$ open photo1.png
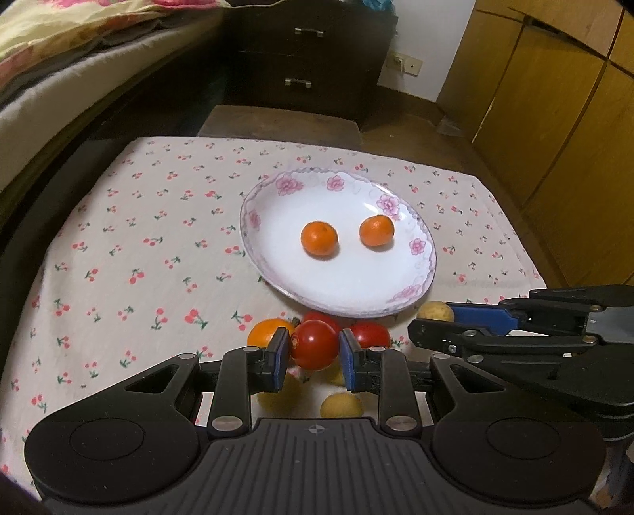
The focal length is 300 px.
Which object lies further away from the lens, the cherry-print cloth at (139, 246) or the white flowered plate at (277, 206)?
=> the white flowered plate
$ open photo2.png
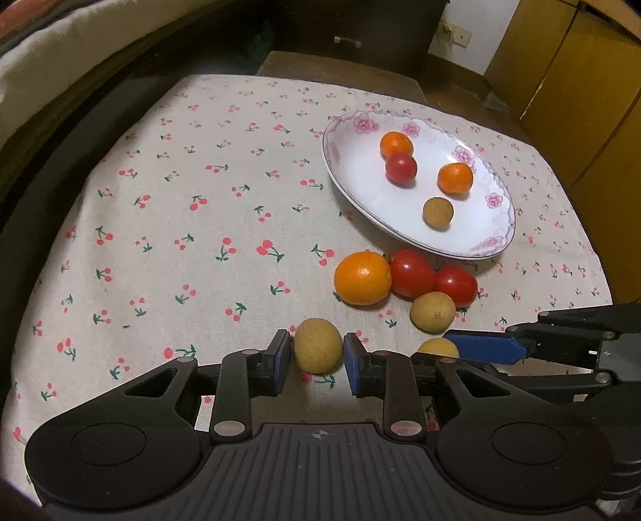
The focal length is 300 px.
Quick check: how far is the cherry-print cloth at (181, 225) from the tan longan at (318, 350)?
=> about 0.132 metres
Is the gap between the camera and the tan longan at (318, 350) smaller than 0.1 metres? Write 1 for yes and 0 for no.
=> 0
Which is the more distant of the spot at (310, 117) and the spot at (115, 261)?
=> the spot at (310, 117)
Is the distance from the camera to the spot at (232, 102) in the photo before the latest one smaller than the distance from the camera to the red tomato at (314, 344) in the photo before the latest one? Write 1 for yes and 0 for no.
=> 0
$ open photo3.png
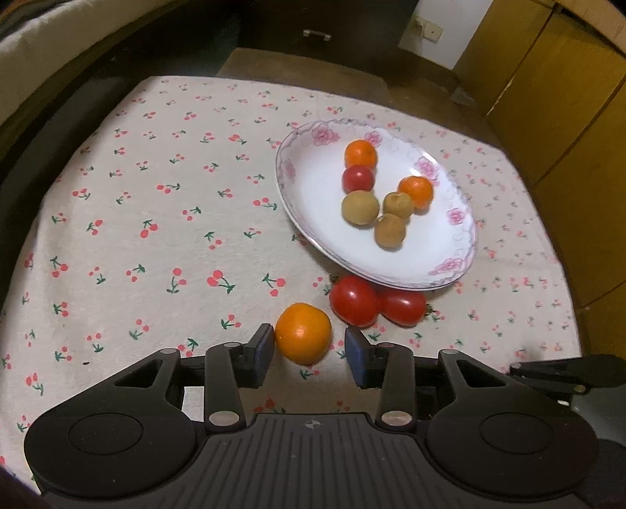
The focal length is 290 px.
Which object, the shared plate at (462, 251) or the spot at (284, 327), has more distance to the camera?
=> the shared plate at (462, 251)
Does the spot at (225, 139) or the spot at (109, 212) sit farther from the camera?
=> the spot at (225, 139)
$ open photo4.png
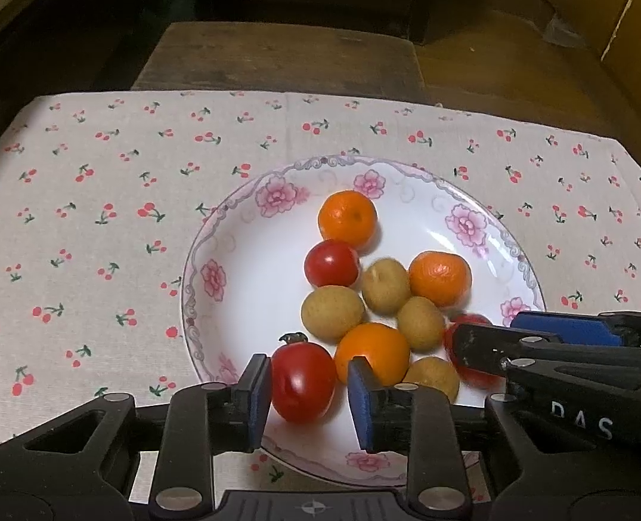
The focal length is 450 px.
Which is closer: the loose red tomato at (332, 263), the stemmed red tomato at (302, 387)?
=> the stemmed red tomato
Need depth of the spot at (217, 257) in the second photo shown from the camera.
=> about 0.192 metres
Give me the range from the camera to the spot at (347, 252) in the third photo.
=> about 0.217 metres
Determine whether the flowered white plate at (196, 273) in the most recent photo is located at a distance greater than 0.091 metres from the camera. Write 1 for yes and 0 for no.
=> 1
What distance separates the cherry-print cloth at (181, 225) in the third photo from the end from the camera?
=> about 0.197 metres
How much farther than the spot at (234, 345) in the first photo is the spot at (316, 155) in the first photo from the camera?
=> about 0.180 metres
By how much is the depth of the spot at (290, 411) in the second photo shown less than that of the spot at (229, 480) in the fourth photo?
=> 0.029 metres
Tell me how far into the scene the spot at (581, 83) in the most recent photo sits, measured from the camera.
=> about 0.997 metres
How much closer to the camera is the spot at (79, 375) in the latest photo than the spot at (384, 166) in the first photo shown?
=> 0.210 metres
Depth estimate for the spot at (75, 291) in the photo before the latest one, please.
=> about 0.150 metres
